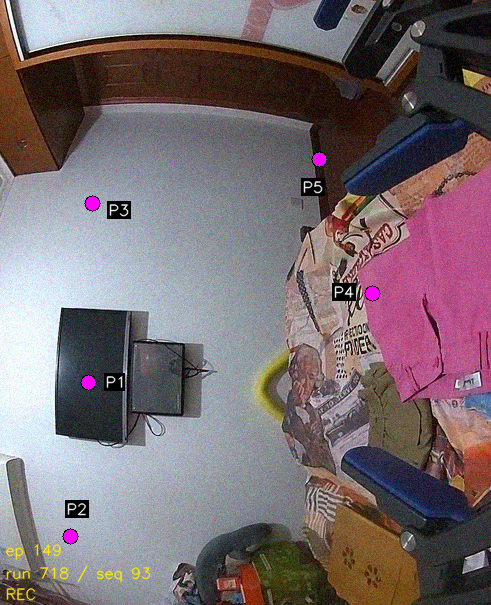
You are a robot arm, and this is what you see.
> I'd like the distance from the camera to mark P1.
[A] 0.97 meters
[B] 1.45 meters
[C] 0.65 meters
B
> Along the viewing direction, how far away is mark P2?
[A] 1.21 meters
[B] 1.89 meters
A
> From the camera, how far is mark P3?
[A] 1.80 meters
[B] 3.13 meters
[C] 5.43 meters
A
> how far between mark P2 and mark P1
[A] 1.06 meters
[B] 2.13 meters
A
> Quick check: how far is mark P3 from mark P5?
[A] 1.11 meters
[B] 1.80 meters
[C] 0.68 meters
B
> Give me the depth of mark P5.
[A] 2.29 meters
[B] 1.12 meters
A
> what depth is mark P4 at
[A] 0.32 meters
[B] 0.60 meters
B
